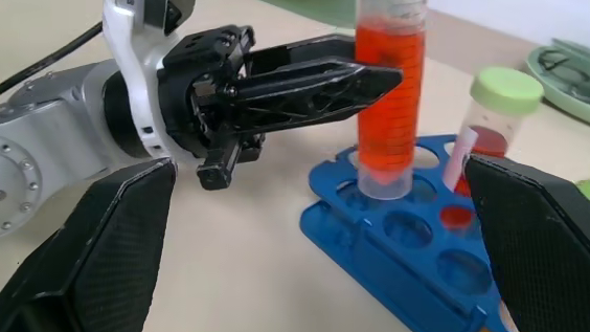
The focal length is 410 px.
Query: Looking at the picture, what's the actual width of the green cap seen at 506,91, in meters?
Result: Roughly 0.033 meters.
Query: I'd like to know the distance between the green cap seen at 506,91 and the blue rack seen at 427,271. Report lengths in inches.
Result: That's roughly 3.9 inches.
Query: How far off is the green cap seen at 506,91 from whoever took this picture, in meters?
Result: The green cap seen at 506,91 sits about 0.204 meters away.
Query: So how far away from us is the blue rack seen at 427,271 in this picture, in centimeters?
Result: Roughly 20.2 centimeters from the viewpoint.
